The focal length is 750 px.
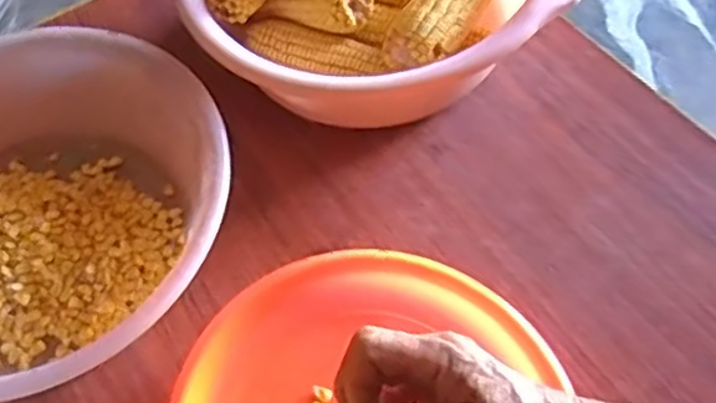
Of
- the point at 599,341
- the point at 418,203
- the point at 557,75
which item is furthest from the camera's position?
the point at 557,75

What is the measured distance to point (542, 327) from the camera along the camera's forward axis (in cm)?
51.1

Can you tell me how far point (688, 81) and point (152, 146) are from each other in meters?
1.039

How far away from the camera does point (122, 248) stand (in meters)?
0.530

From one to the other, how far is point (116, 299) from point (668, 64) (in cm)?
112.5

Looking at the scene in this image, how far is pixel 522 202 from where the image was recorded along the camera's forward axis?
560mm

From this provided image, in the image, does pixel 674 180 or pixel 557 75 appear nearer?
pixel 674 180

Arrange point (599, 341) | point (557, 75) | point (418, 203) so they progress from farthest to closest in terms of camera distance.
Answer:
point (557, 75) → point (418, 203) → point (599, 341)

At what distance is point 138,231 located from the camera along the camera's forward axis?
0.543m

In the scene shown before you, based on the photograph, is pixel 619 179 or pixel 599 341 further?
pixel 619 179

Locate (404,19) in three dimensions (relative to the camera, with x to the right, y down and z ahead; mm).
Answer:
(32, -131, 539)

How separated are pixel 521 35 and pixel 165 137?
0.911 feet

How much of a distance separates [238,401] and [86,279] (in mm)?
148

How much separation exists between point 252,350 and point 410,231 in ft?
0.480

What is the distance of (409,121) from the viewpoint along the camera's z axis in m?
0.595

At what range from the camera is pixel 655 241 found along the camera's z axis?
0.544 m

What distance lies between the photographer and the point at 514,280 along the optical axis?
0.529m

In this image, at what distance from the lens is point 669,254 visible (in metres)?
0.539

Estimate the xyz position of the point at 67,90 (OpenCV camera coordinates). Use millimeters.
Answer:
(-229, -88, 562)

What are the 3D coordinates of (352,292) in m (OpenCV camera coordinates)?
(-0.005, 0.061, 0.505)

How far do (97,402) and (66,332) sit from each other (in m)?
0.055

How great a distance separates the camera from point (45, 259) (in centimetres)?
51.8
